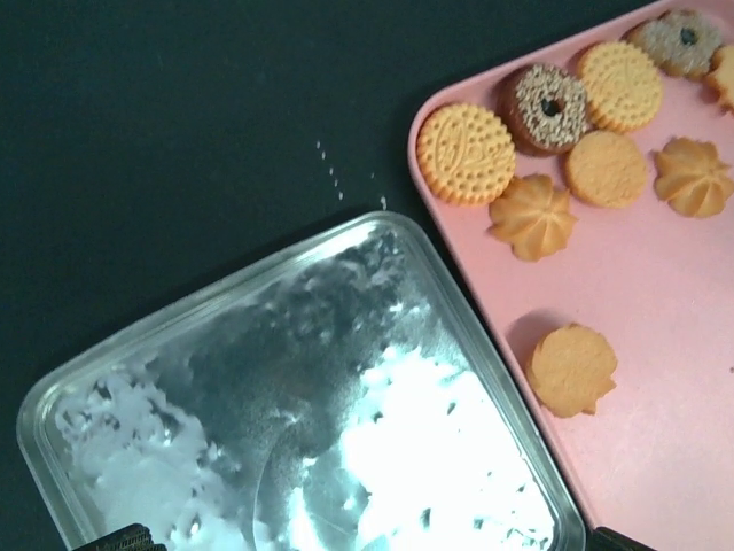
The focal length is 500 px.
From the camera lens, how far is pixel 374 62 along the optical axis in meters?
0.25

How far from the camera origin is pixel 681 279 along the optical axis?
10.02 inches

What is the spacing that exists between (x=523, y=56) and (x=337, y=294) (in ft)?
0.49

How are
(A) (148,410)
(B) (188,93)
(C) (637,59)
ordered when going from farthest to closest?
(C) (637,59) → (B) (188,93) → (A) (148,410)

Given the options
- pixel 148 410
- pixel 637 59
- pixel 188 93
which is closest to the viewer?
pixel 148 410

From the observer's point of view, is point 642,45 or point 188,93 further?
point 642,45

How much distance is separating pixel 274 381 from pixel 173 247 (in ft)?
0.24

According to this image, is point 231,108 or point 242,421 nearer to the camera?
point 242,421

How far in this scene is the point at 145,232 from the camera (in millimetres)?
218

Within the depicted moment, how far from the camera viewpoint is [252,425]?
0.21 m

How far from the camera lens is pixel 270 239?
0.23 metres

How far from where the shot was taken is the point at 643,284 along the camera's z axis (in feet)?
0.82

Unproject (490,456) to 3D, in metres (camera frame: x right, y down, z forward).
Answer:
(0.057, 0.083, 0.227)

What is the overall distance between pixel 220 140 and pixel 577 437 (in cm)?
21.7

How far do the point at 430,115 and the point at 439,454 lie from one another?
6.13 inches

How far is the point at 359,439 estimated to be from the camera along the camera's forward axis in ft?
0.72

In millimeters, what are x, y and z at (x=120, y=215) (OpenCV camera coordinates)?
(-107, -26, 218)

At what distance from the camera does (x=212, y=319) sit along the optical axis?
21.4cm

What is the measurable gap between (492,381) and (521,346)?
23mm

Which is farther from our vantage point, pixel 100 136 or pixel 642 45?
pixel 642 45

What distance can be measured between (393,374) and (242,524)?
8.9cm

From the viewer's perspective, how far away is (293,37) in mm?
241

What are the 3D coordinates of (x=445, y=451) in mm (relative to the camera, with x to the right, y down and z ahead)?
(35, 79, 224)
